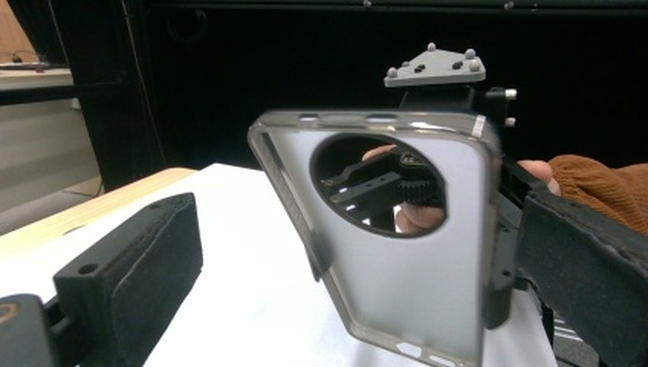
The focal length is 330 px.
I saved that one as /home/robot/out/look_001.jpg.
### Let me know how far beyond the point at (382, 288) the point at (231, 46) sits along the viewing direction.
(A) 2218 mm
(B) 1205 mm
(B) 1205 mm

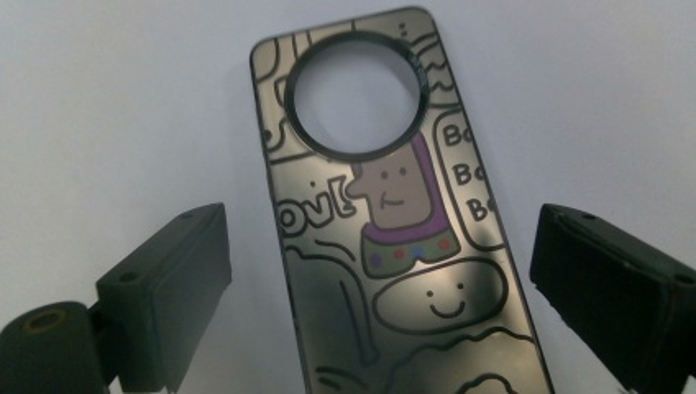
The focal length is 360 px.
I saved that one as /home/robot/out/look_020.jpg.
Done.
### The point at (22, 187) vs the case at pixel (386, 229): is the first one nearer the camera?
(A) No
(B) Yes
(A) No

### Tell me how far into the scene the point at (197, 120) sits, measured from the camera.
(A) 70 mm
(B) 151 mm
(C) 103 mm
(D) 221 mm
(B) 151 mm

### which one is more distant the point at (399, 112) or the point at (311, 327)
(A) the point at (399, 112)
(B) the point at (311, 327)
(A) the point at (399, 112)

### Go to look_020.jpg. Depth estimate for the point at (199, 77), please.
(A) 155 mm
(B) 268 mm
(A) 155 mm

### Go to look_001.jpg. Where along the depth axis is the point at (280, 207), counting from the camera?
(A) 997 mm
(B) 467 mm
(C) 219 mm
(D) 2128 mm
(B) 467 mm

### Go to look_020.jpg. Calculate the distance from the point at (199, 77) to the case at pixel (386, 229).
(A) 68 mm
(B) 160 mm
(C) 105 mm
(C) 105 mm

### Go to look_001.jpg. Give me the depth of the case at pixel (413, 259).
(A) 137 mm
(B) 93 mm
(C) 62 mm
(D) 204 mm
(A) 137 mm

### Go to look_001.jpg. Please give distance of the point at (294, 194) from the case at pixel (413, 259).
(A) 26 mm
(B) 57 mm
(B) 57 mm

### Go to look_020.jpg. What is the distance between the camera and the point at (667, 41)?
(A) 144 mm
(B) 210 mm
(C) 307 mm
(A) 144 mm

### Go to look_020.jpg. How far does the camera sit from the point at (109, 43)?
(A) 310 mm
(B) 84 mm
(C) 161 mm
(C) 161 mm

